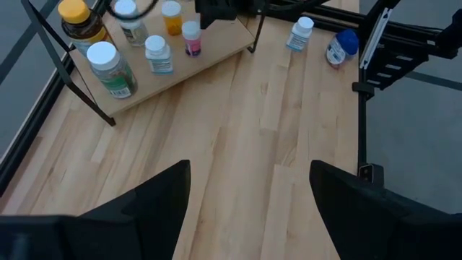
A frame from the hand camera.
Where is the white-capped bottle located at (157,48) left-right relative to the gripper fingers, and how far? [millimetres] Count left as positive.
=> +160
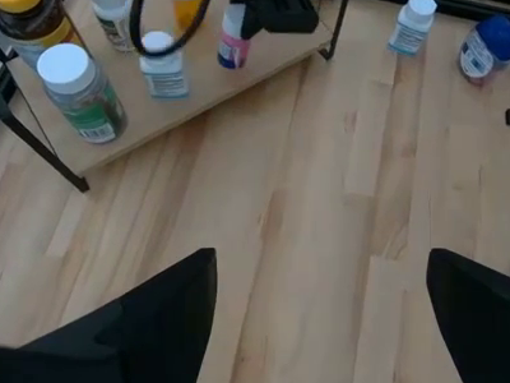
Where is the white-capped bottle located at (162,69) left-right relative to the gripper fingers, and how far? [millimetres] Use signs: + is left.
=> +161
